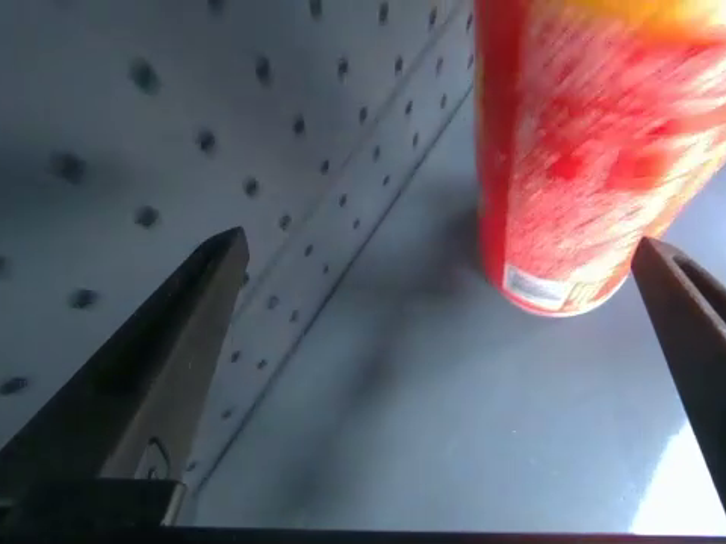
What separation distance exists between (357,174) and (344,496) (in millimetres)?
132

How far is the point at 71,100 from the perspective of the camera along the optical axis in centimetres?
11.0

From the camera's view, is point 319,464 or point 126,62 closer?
point 126,62

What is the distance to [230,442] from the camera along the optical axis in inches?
8.50

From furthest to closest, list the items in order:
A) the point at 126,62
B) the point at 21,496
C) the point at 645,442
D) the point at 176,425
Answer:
1. the point at 645,442
2. the point at 126,62
3. the point at 176,425
4. the point at 21,496

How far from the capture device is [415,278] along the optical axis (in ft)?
0.747

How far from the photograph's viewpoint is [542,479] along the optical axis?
185mm

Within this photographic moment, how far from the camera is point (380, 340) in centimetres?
21.7

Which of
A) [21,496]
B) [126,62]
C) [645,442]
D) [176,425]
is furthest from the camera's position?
[645,442]

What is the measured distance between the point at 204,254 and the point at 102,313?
1.80 inches

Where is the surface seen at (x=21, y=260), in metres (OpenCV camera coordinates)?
(-0.075, -0.002, 0.116)

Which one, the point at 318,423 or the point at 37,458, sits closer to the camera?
the point at 37,458

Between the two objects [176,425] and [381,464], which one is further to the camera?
[381,464]

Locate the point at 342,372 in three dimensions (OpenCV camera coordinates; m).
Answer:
(-0.008, 0.044, 0.216)

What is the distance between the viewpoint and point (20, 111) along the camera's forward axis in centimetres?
10.3

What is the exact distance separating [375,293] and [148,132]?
12.5 cm

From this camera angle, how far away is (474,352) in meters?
0.208

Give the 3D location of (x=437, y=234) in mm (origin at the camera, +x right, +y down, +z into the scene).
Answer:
(36, -17, 234)

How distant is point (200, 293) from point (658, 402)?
6.94 inches

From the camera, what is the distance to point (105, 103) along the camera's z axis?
0.116 meters

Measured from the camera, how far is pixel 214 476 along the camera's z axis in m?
0.212

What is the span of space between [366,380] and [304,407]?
0.029 meters

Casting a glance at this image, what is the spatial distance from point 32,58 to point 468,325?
0.170 meters
